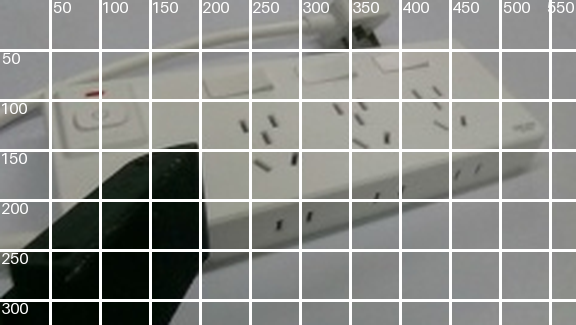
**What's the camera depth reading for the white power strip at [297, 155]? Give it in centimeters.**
About 21.6 centimeters

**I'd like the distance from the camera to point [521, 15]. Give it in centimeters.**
About 37.9 centimeters

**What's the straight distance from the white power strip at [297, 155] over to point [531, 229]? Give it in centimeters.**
About 11.6 centimeters

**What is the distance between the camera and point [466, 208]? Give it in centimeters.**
About 23.8 centimeters

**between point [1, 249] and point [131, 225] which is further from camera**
Point [1, 249]

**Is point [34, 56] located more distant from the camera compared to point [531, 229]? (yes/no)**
Yes

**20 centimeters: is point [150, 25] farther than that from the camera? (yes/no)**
Yes

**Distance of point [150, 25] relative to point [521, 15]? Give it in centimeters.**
About 26.9 centimeters

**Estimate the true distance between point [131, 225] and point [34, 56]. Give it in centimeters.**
About 23.6 centimeters

